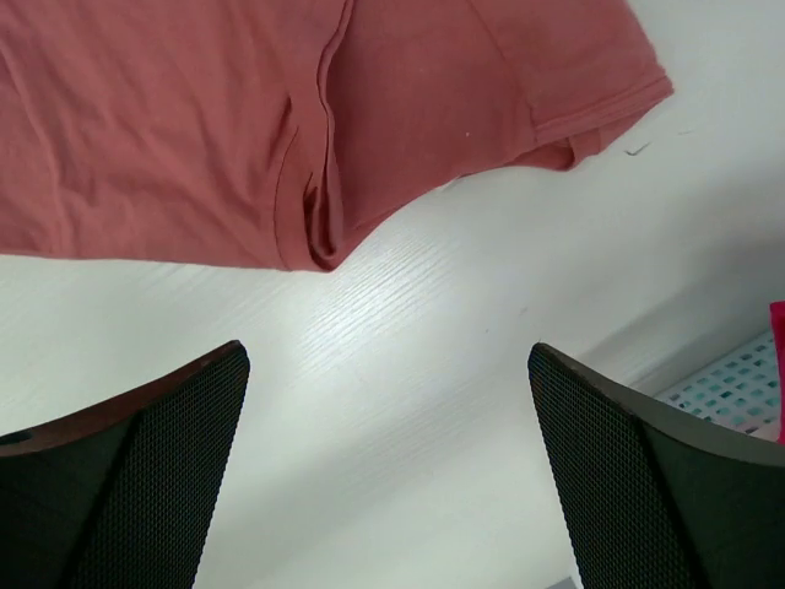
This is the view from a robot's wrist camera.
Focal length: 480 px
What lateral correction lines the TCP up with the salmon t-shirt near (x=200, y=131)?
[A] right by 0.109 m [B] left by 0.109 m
[B] left by 0.109 m
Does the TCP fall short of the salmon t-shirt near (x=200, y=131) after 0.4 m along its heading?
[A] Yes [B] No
[B] No
